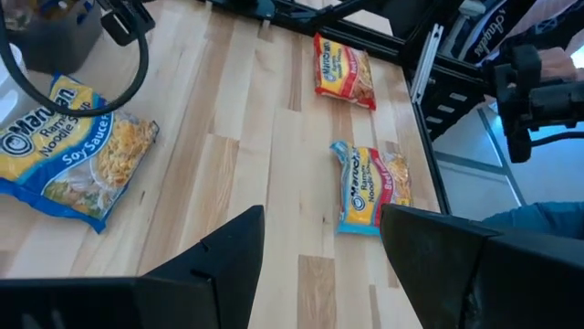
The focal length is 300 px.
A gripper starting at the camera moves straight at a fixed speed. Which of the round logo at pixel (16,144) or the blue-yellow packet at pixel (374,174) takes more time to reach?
The blue-yellow packet
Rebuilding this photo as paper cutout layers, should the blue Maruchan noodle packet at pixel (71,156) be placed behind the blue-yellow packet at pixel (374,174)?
No
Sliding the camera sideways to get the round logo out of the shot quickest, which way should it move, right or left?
Right
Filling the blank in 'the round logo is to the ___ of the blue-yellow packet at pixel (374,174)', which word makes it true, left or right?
Left
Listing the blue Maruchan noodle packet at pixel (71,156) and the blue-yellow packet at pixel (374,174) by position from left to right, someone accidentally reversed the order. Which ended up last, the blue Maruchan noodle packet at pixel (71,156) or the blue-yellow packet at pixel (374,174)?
The blue Maruchan noodle packet
